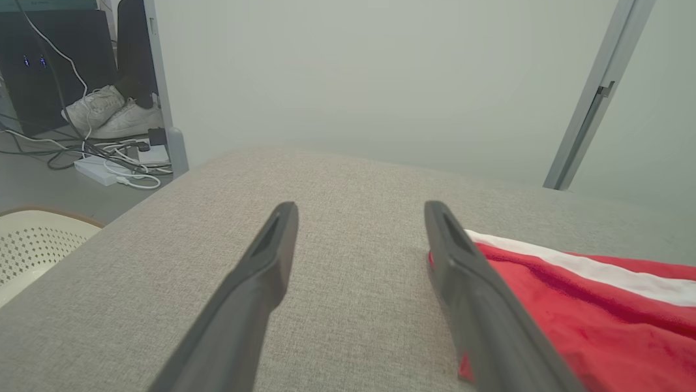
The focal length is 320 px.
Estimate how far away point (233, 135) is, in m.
0.86
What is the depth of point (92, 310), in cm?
22.6
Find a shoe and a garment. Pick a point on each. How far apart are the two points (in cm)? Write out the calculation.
Shoe: pixel (94, 109), depth ~ 127.4 cm
Garment: pixel (665, 331), depth ~ 20.9 cm
Difference across the image ~ 138.4 cm
Depth difference = 127.4 - 20.9 = 106.5 cm
Distance = sqrt(difference across the image**2 + depth difference**2) = sqrt(138.4**2 + 106.5**2) = 174.6 cm
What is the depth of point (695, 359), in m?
0.19
